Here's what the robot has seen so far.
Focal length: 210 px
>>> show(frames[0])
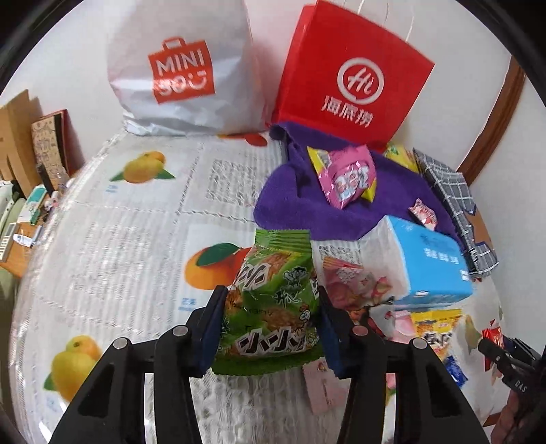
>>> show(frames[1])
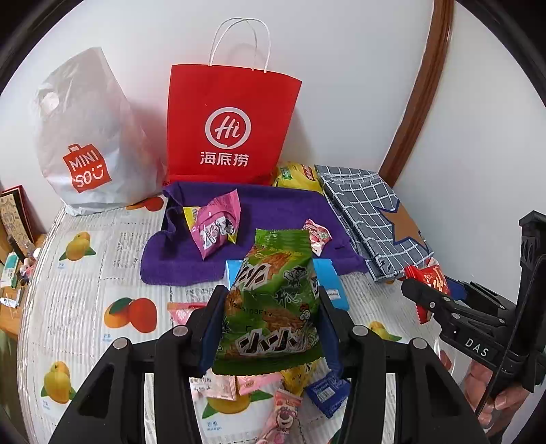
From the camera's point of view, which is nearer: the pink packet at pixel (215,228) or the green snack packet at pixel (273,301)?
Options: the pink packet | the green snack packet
the green snack packet
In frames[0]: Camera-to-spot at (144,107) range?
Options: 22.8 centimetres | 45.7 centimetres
22.8 centimetres
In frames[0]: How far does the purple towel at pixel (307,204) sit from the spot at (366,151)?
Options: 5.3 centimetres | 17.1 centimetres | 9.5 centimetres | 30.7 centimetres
17.1 centimetres
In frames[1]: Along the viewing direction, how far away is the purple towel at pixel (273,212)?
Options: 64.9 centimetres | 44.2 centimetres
44.2 centimetres
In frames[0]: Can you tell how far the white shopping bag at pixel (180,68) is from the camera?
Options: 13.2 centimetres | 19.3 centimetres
19.3 centimetres
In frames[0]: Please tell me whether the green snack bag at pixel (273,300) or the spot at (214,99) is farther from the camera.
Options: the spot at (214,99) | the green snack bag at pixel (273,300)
the spot at (214,99)
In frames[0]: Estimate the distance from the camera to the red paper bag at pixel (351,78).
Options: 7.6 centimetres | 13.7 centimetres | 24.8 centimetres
24.8 centimetres
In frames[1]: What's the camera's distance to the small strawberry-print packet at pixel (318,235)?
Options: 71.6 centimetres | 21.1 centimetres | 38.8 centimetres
38.8 centimetres
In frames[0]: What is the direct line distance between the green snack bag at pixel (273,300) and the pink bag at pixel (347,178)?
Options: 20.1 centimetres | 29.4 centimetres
20.1 centimetres
